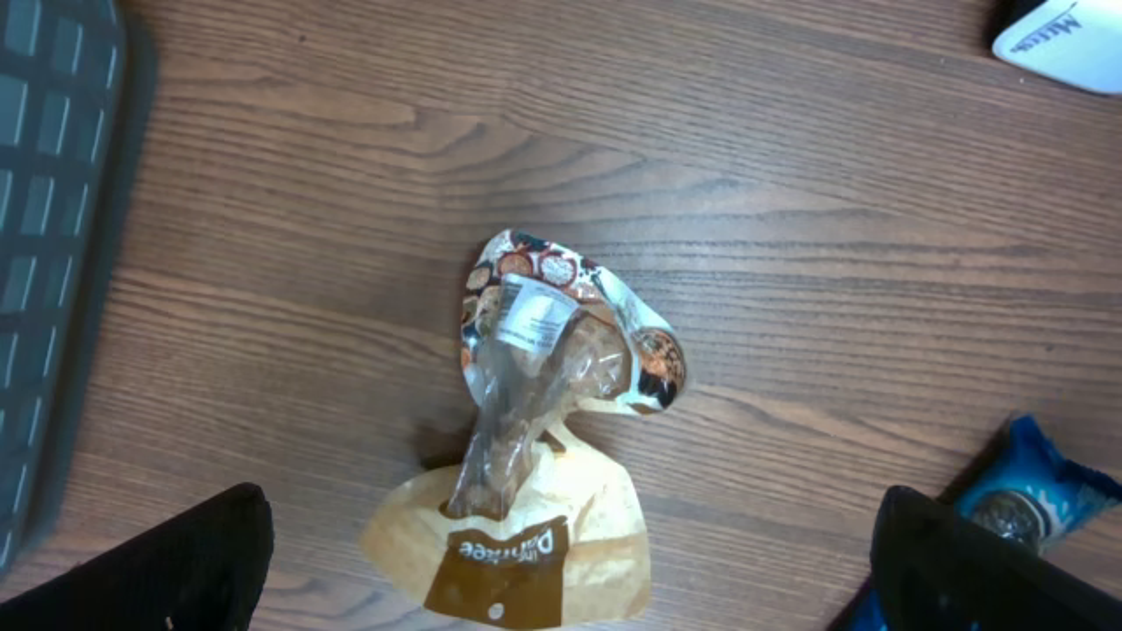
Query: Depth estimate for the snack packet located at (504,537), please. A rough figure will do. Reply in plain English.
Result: Around 11 inches.
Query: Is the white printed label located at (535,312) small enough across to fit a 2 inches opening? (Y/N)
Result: Y.
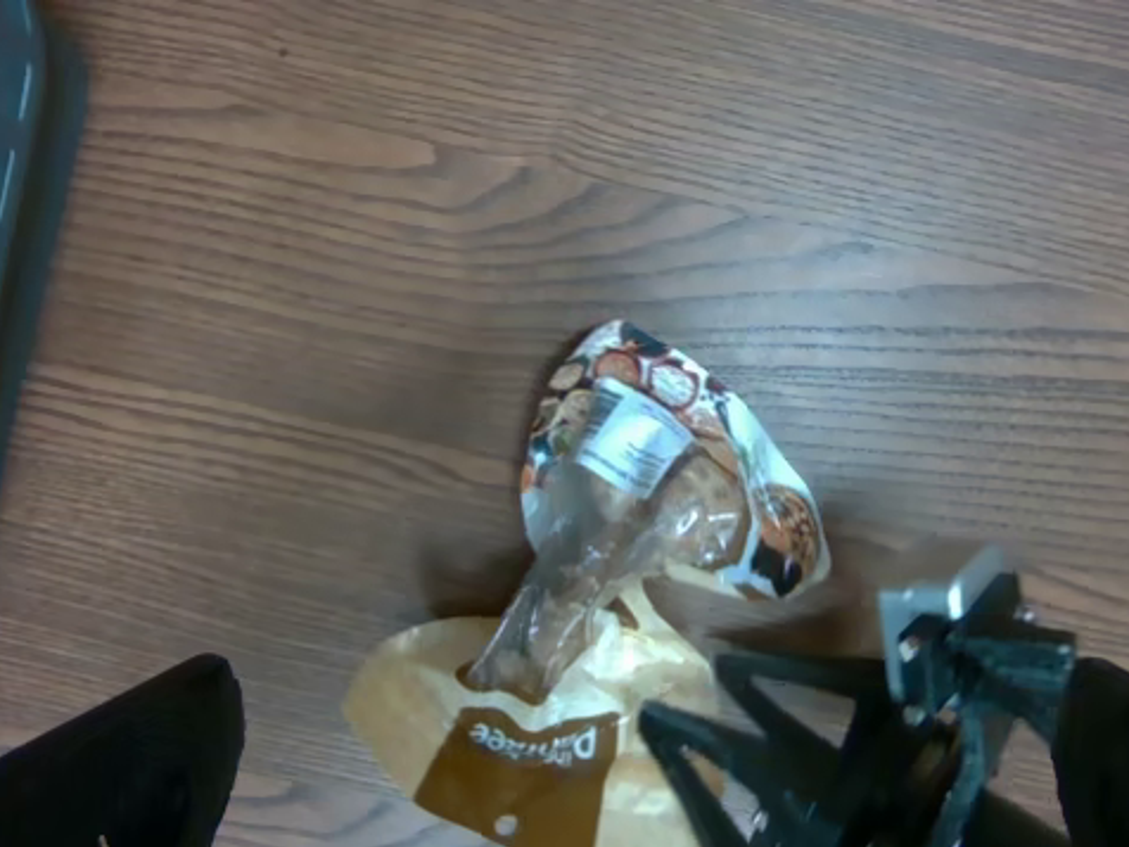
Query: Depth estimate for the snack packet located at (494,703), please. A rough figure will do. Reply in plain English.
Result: Around 11 inches.
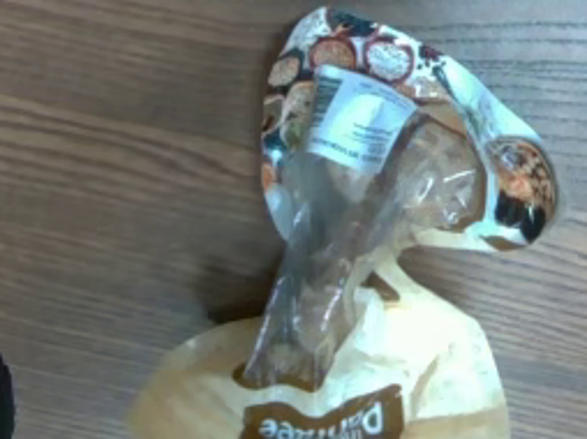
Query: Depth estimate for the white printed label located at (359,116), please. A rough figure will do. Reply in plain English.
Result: Around 11 inches.
